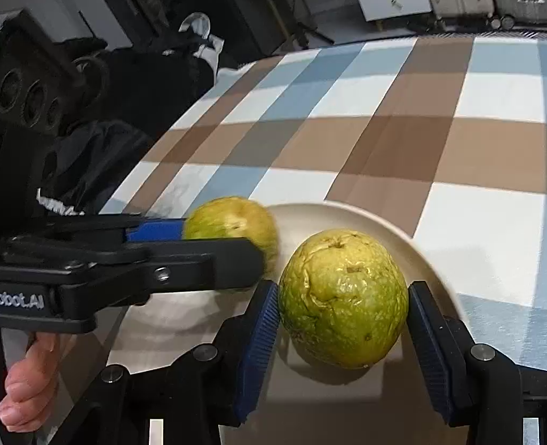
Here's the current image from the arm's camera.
Q1. Estimate how far from the lens the surface at <332, 159> is.
A1. 24.1 cm

Q2. Estimate how far from the lens the surface at <511, 277> is.
A2. 12.2 cm

Q3. Estimate how far from the lens the surface at <508, 360> is.
A3. 6.2 cm

Q4. Estimate how far from the lens the surface at <468, 413> is.
A4. 5.7 cm

